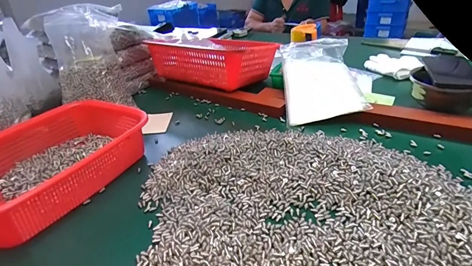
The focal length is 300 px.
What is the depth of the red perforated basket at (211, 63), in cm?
78.4
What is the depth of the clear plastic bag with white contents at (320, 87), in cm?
63.6
